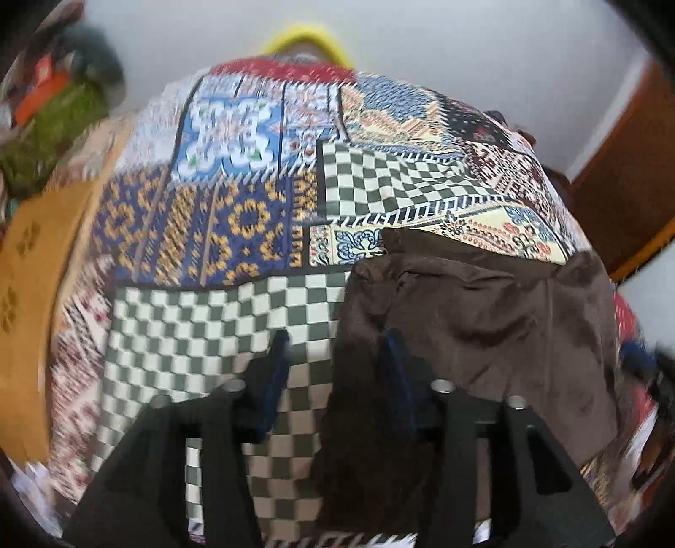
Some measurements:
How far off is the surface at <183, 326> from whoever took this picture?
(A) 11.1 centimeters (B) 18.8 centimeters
B
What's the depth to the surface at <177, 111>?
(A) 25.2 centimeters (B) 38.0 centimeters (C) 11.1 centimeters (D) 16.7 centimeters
A
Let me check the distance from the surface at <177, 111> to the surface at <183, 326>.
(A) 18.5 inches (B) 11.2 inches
B
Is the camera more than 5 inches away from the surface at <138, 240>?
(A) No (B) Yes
B
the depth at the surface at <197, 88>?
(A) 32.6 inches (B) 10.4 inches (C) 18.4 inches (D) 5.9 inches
B
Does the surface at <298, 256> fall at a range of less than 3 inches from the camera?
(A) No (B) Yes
A
